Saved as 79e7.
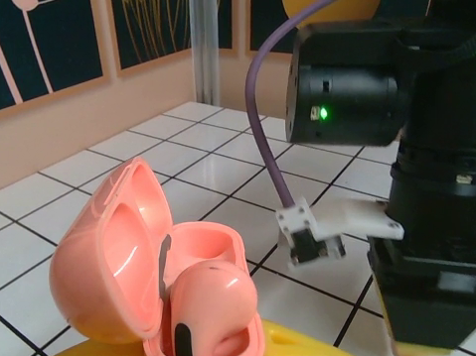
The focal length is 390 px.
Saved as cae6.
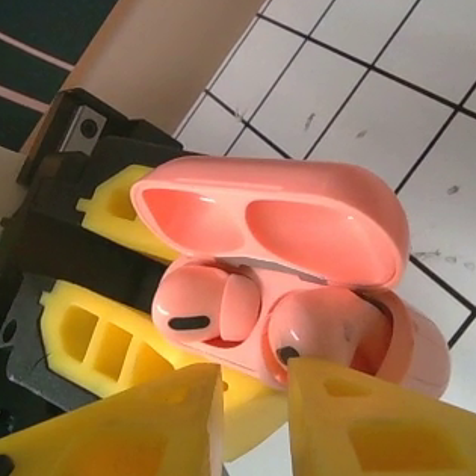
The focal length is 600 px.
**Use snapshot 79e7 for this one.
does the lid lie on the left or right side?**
Left

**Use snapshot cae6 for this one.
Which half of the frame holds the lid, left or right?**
Right

